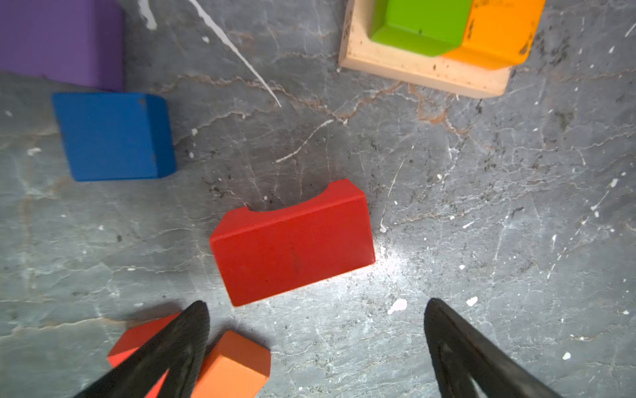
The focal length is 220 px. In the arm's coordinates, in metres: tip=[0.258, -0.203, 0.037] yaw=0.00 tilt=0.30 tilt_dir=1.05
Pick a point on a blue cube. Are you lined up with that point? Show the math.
Blue cube: at (113, 136)
Spot straight below the gripper: (307, 276)
Gap right in the picture ≈ -0.071 m
Gap up in the picture ≈ 0.070 m
Picture right, in the arm's axes = (cos(yaw), sin(yaw)) = (cos(0.00), sin(0.00)) = (1.000, 0.000)
Picture up, in the arm's axes = (-sin(yaw), cos(yaw)) = (0.000, 1.000)
Move = gap right × picture right + gap up × picture up = -0.071 × (1.000, 0.000) + 0.070 × (0.000, 1.000) = (-0.071, 0.070) m
Goal = tip + move = (0.258, -0.203) + (-0.071, 0.070) = (0.187, -0.133) m
Distance to move = √((-0.071)² + 0.070²) = 0.100 m
Lined up (within 0.02 m)? 0.100 ≥ 0.02, so no
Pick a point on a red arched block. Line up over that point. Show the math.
Red arched block: at (292, 241)
Spot straight below the gripper: (307, 276)
Gap right in the picture ≈ -0.009 m
Gap up in the picture ≈ 0.033 m
Picture right, in the arm's axes = (cos(yaw), sin(yaw)) = (cos(0.00), sin(0.00)) = (1.000, 0.000)
Picture up, in the arm's axes = (-sin(yaw), cos(yaw)) = (0.000, 1.000)
Move = gap right × picture right + gap up × picture up = -0.009 × (1.000, 0.000) + 0.033 × (0.000, 1.000) = (-0.009, 0.033) m
Goal = tip + move = (0.258, -0.203) + (-0.009, 0.033) = (0.249, -0.170) m
Distance to move = √((-0.009)² + 0.033²) = 0.034 m
Already lined up (within 0.02 m)? 0.034 ≥ 0.02, so no
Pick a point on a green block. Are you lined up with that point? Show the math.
Green block: at (420, 27)
Spot straight below the gripper: (307, 276)
Gap right in the picture ≈ 0.035 m
Gap up in the picture ≈ 0.103 m
Picture right, in the arm's axes = (cos(yaw), sin(yaw)) = (cos(0.00), sin(0.00)) = (1.000, 0.000)
Picture up, in the arm's axes = (-sin(yaw), cos(yaw)) = (0.000, 1.000)
Move = gap right × picture right + gap up × picture up = 0.035 × (1.000, 0.000) + 0.103 × (0.000, 1.000) = (0.035, 0.103) m
Goal = tip + move = (0.258, -0.203) + (0.035, 0.103) = (0.293, -0.100) m
Distance to move = √(0.035² + 0.103²) = 0.109 m
Lined up (within 0.02 m)? 0.109 ≥ 0.02, so no
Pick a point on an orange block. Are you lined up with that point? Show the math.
Orange block: at (499, 31)
Spot straight below the gripper: (307, 276)
Gap right in the picture ≈ 0.066 m
Gap up in the picture ≈ 0.104 m
Picture right, in the arm's axes = (cos(yaw), sin(yaw)) = (cos(0.00), sin(0.00)) = (1.000, 0.000)
Picture up, in the arm's axes = (-sin(yaw), cos(yaw)) = (0.000, 1.000)
Move = gap right × picture right + gap up × picture up = 0.066 × (1.000, 0.000) + 0.104 × (0.000, 1.000) = (0.066, 0.104) m
Goal = tip + move = (0.258, -0.203) + (0.066, 0.104) = (0.324, -0.099) m
Distance to move = √(0.066² + 0.104²) = 0.123 m
Lined up (within 0.02 m)? 0.123 ≥ 0.02, so no
